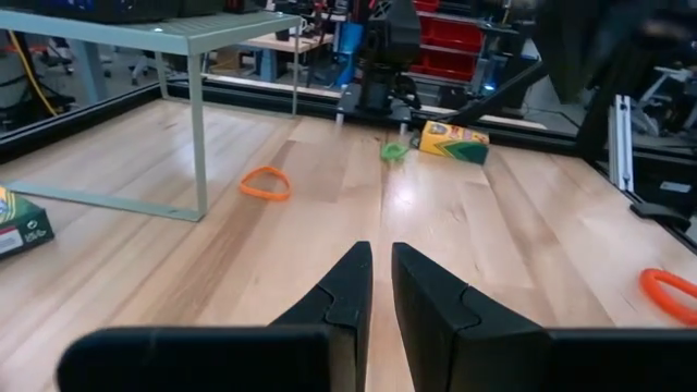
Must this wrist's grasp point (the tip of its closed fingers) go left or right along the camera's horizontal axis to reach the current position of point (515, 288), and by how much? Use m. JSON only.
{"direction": "right", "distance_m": 0.124}

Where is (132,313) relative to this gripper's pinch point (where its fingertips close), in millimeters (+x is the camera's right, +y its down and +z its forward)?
(-150, 54, 114)

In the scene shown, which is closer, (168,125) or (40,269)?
(40,269)

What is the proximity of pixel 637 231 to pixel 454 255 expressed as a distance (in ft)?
0.806

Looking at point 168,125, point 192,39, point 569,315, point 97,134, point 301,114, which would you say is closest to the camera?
point 192,39

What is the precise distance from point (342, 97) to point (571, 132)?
415mm

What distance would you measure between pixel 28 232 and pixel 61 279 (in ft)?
0.163

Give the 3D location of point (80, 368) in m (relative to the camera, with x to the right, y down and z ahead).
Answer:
(-0.028, 0.017, 0.035)

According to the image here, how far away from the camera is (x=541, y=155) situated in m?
0.574

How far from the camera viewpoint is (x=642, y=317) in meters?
0.275

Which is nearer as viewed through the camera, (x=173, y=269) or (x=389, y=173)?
(x=173, y=269)

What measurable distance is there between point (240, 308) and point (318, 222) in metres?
0.119

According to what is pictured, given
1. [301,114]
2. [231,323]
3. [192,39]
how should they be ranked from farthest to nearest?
[301,114]
[192,39]
[231,323]

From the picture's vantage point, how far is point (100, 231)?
0.942 ft

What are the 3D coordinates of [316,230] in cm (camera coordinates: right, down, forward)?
(-3.2, 2.9, 32.4)

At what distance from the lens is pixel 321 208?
1.171ft

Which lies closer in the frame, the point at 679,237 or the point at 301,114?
the point at 679,237

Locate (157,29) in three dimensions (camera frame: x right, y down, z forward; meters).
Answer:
(-0.141, -0.123, 0.254)

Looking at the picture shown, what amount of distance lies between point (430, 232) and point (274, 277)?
0.516ft

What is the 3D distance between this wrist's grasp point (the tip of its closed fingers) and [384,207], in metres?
0.266

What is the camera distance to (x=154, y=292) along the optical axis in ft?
0.784

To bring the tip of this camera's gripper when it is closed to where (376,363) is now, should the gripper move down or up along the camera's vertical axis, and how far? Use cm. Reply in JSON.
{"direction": "down", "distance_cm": 8.0}

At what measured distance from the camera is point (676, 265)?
0.345 metres

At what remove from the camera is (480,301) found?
0.068m

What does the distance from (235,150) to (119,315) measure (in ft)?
0.881

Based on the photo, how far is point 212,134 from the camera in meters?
0.489

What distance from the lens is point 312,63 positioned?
2452mm
